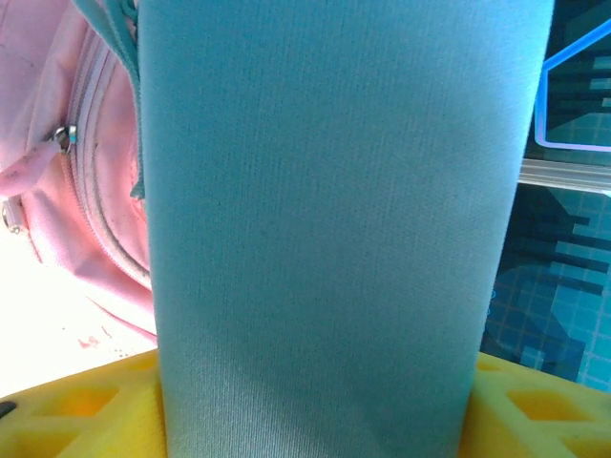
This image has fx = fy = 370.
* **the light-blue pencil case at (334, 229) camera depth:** 0.058 m.
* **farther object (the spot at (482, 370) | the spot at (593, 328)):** The spot at (593, 328).
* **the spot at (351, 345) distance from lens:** 0.062 m.
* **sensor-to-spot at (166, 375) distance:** 0.067 m.
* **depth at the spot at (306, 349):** 0.063 m.
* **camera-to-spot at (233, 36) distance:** 0.052 m.
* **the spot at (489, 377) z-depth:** 0.071 m.
